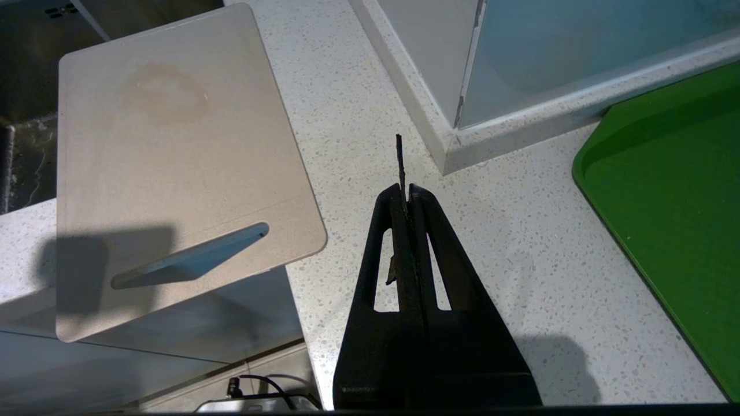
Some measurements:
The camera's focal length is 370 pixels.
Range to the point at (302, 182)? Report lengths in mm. 381 millimetres
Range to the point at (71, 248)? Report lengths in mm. 354 millimetres
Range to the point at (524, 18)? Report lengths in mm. 260 millimetres
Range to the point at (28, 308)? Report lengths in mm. 354 millimetres
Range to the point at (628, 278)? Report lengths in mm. 323 millimetres
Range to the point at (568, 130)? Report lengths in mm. 389 millimetres
